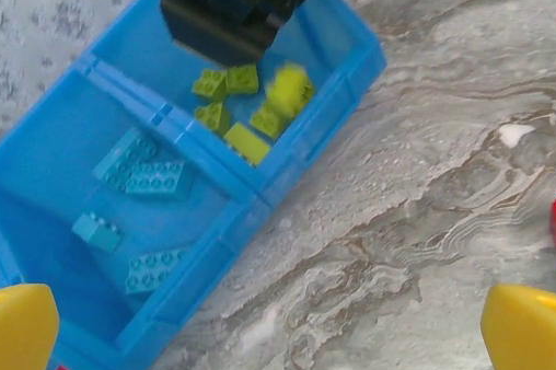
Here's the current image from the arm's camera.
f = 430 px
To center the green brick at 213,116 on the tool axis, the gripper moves 51 mm left and 82 mm down.
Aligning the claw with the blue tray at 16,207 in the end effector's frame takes 227 mm left and 145 mm down.
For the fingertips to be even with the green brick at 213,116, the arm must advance 322 mm.
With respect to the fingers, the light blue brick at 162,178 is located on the left.
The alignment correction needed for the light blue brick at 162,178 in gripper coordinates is 98 mm left and 129 mm down.
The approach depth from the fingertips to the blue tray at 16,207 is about 256 mm.
